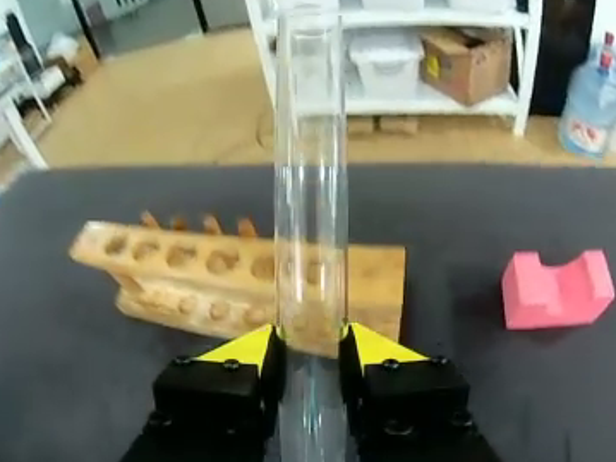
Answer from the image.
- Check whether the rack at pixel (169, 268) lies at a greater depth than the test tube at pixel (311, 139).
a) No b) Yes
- b
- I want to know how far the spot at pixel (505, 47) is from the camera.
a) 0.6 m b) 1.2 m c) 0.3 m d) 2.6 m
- b
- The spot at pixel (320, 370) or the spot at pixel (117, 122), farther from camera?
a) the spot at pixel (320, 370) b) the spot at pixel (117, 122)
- b
